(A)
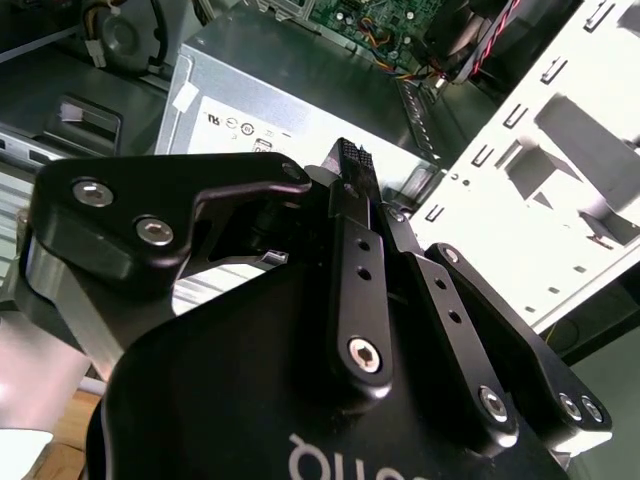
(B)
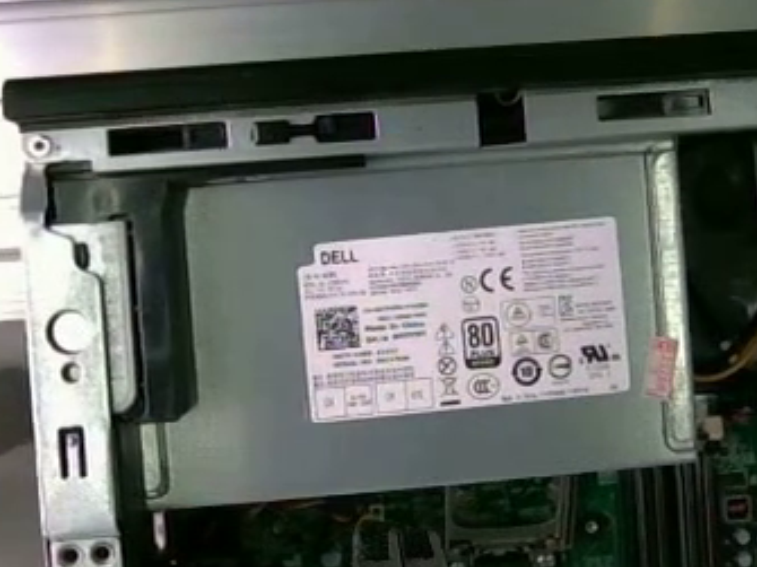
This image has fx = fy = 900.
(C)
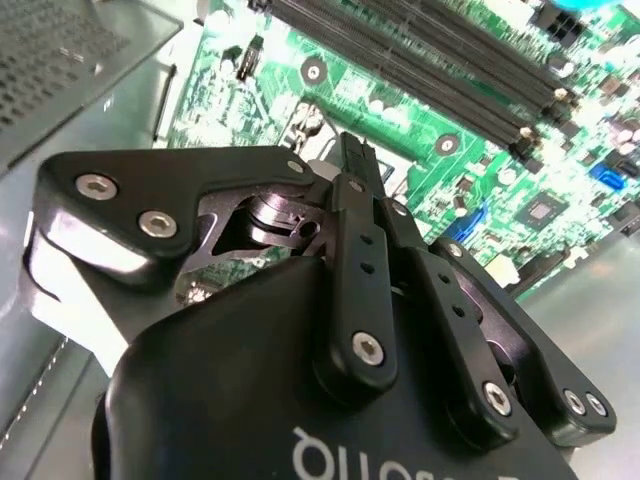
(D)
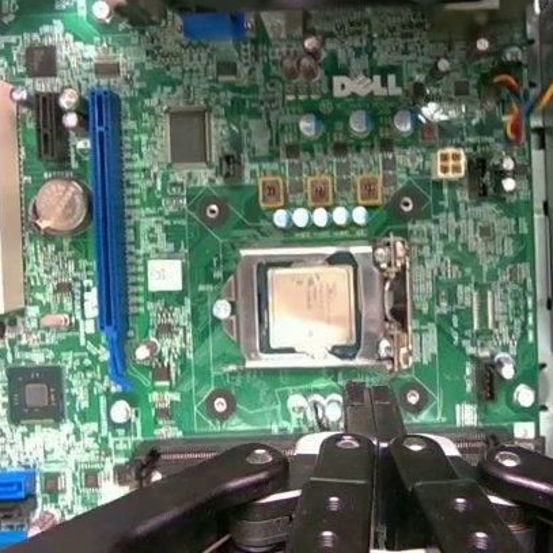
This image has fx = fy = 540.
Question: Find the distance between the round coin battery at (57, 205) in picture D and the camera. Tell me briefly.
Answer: Close to 20.3 cm.

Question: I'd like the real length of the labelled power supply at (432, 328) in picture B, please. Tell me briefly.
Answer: 14.0 cm or so.

